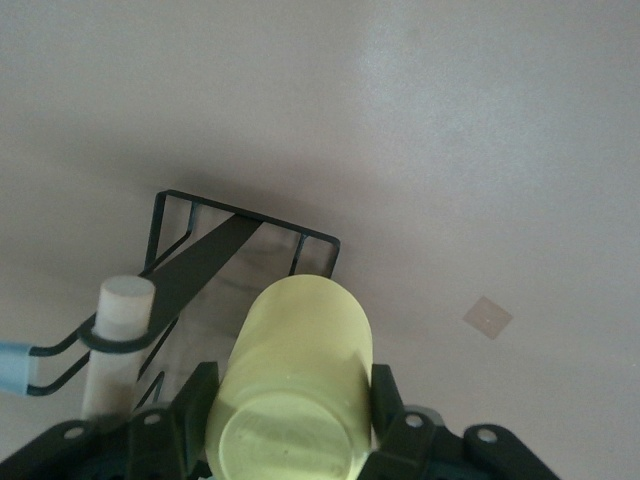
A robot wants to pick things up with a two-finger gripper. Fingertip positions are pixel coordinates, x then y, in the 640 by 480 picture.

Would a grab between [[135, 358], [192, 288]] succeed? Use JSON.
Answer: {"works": false, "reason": "too_narrow"}

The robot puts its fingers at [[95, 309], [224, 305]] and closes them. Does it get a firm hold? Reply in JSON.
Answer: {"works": true}

